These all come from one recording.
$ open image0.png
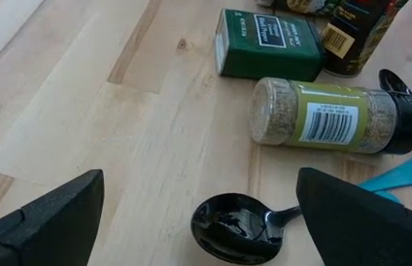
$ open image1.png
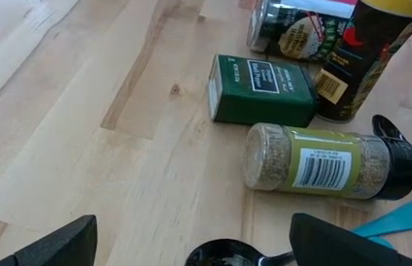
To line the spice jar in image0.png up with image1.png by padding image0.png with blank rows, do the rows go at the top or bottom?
top

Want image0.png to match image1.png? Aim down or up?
up

